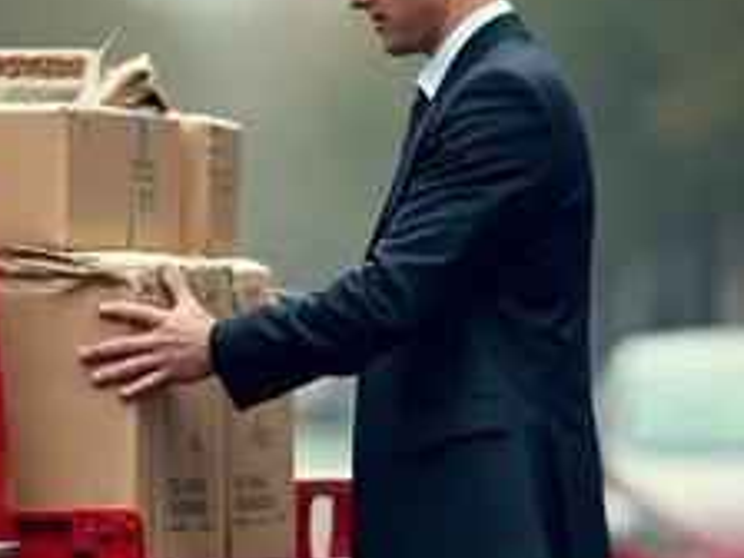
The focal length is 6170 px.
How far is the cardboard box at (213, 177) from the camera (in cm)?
1148.4
